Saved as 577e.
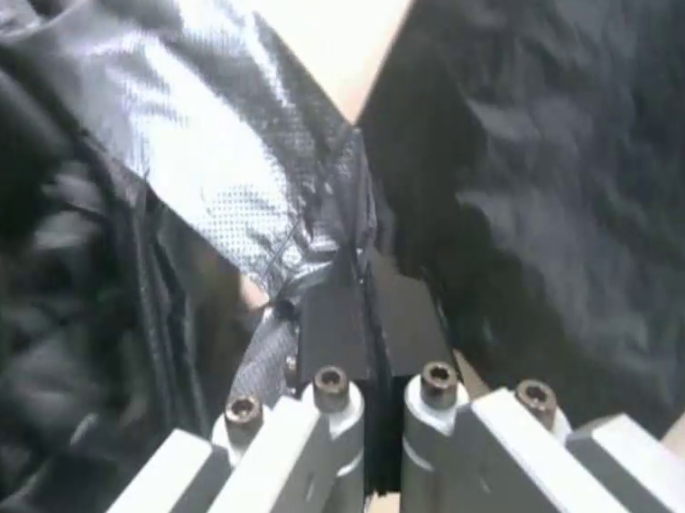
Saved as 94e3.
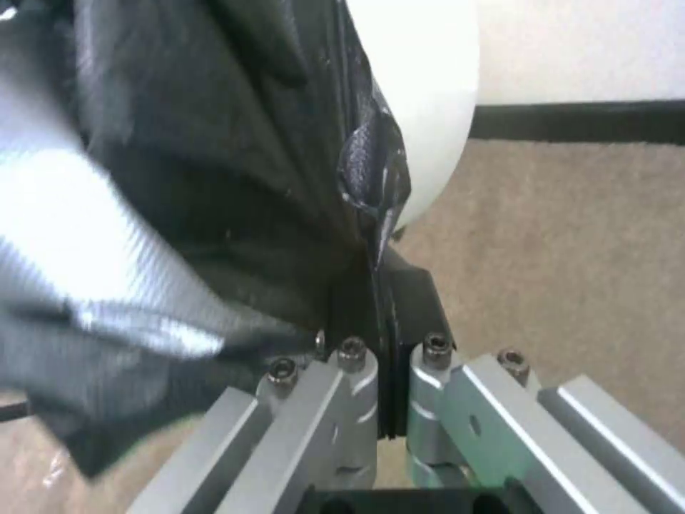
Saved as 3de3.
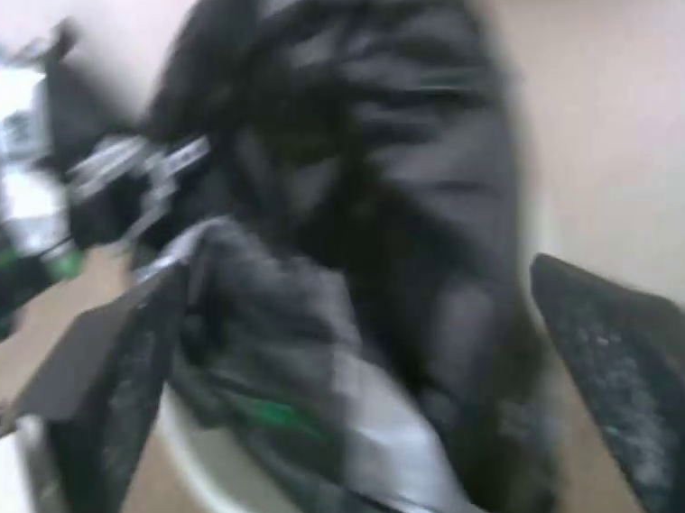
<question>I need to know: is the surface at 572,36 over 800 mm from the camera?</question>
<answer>No</answer>
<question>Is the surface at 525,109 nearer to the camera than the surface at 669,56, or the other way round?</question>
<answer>The surface at 669,56</answer>
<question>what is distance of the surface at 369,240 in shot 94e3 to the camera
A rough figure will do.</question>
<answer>About 134 mm</answer>
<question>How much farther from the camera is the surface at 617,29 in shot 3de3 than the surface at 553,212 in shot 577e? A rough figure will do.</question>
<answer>114 mm</answer>
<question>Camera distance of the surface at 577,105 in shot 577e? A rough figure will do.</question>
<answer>About 314 mm</answer>
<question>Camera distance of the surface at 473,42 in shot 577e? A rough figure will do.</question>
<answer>About 339 mm</answer>
